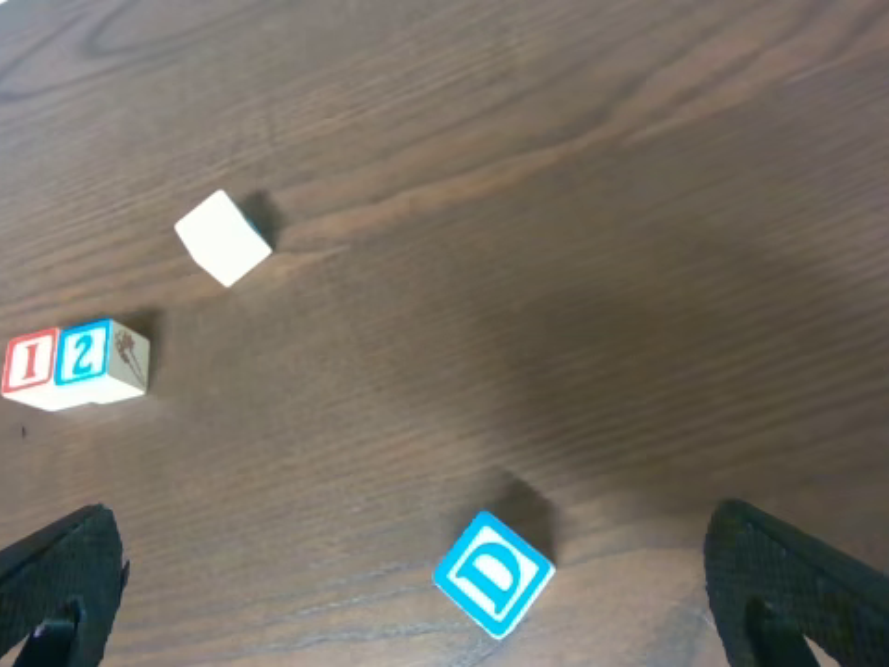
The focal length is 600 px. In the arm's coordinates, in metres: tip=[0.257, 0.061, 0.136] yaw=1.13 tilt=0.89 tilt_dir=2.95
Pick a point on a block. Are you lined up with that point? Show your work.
Block: pixel (493, 573)
Going straight down, the gripper lands at: (505, 577)
Error right in the picture ~ -0.004 m
Error up in the picture ~ 0.001 m
Picture right, in the arm's axes = (cos(yaw), sin(yaw)) = (cos(1.13), sin(1.13)) = (0.427, 0.904)
Picture up, in the arm's axes = (-sin(yaw), cos(yaw)) = (-0.904, 0.427)
Move = error right * picture right + error up * picture up = -0.004 * (0.427, 0.904) + 0.001 * (-0.904, 0.427) = (-0.003, -0.003) m
New position = tip + move = (0.257, 0.061) + (-0.003, -0.003) = (0.254, 0.058) m
Distance to move = sqrt((-0.003)**2 + (-0.003)**2) = 0.004 m
Lined up (within 0.02 m)? 0.004 < 0.02, so yes
